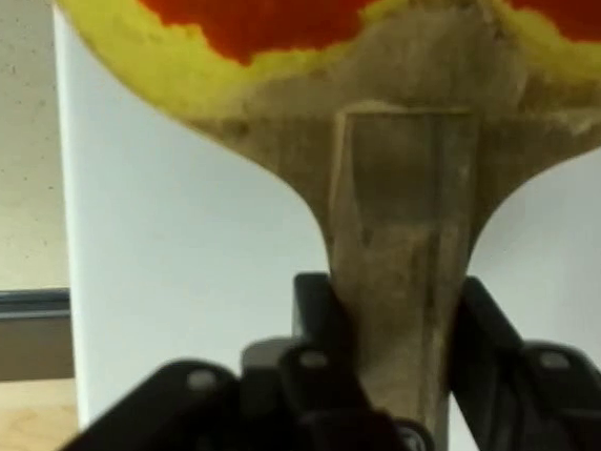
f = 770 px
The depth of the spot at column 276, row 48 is 133 mm.
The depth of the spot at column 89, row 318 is 208 mm.
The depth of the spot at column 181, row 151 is 200 mm.
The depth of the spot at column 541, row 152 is 143 mm.
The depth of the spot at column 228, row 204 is 207 mm.
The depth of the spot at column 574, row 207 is 244 mm.
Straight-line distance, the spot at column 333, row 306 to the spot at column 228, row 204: 67 mm.
